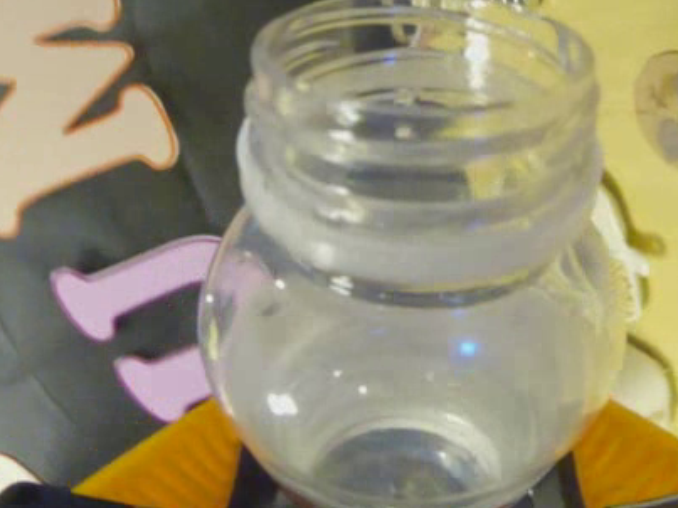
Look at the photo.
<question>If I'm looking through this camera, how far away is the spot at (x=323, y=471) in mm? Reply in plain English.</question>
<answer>Approximately 89 millimeters.</answer>
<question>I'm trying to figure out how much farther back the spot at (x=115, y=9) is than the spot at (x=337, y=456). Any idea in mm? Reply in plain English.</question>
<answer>About 520 millimeters further away.</answer>
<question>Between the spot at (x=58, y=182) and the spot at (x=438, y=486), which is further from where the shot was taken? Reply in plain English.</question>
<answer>The spot at (x=58, y=182) is further away.</answer>
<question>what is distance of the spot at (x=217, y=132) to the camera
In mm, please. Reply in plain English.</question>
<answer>692 millimeters or so.</answer>
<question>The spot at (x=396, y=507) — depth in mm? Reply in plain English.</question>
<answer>Its depth is about 88 millimeters.</answer>
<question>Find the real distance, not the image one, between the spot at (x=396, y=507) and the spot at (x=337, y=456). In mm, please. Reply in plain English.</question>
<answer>It comes to 16 millimeters.</answer>
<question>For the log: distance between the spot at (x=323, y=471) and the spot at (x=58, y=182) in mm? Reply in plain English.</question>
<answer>Best guess: 707 millimeters.</answer>
